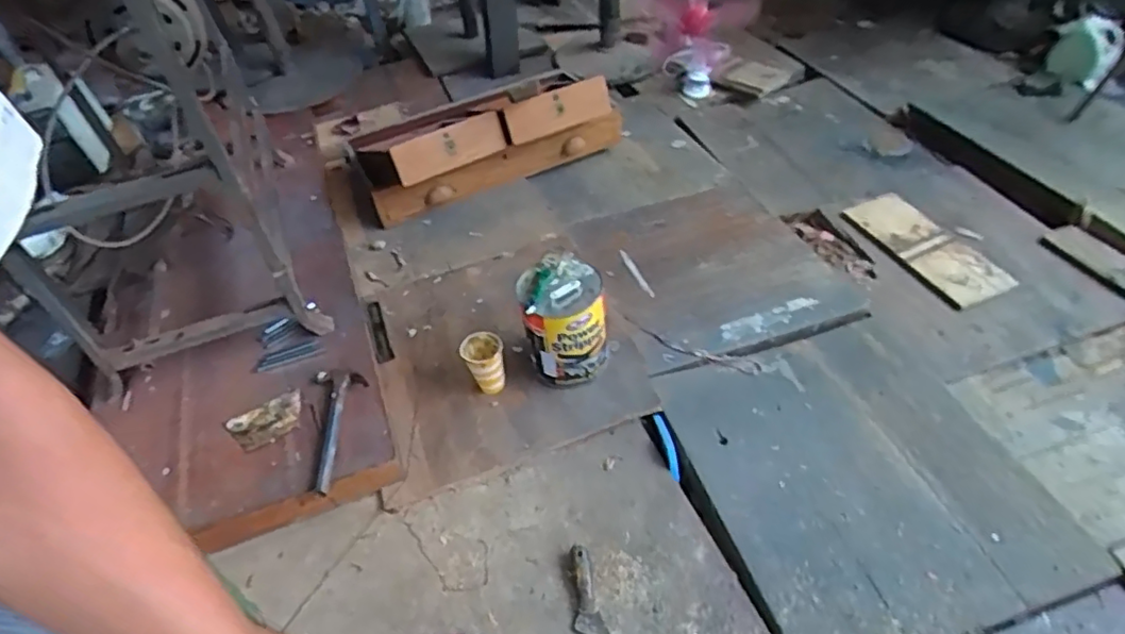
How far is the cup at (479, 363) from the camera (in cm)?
130.1
